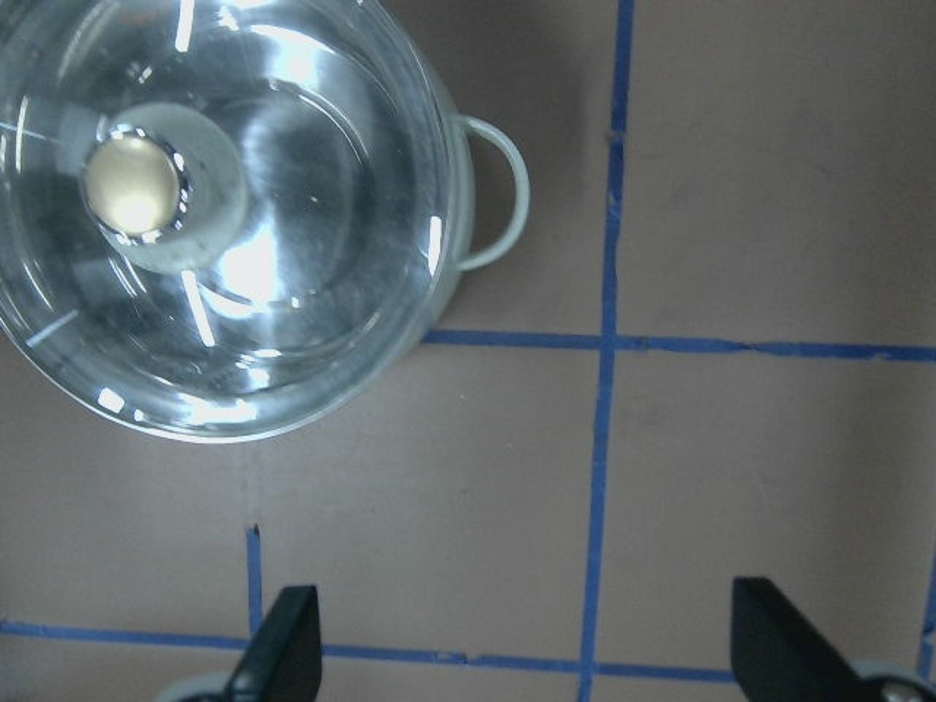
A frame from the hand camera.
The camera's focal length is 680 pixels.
How do I get my jaws over to the lid? Need all three directions. Round it.
Left: 12 cm, up: 12 cm and forward: 13 cm
Give the sideways, vertical and forward/back distances from the fingertips to the pot handle. Round it.
Left: 1 cm, up: 15 cm and forward: 18 cm
